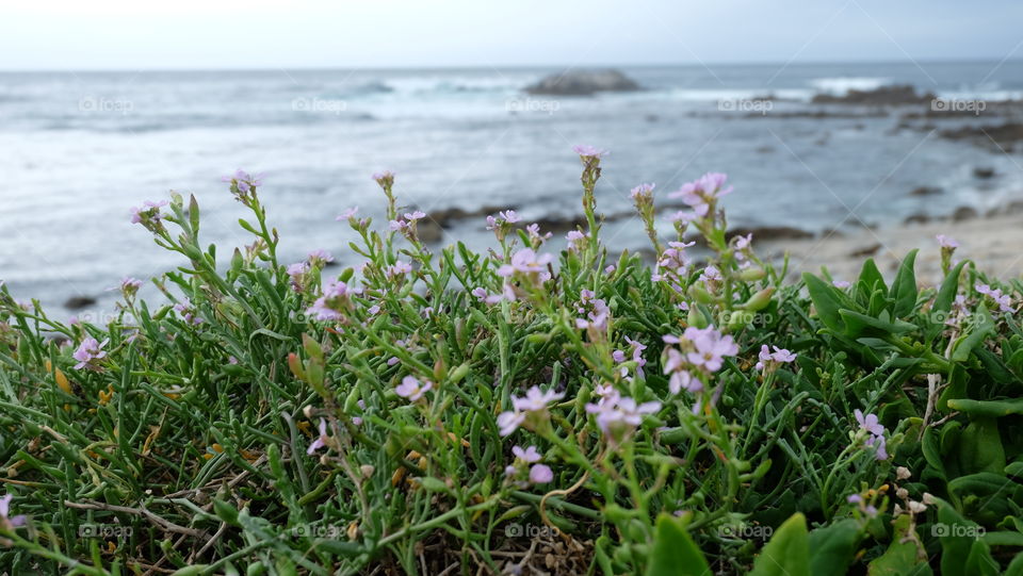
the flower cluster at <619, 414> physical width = 1.3 inches
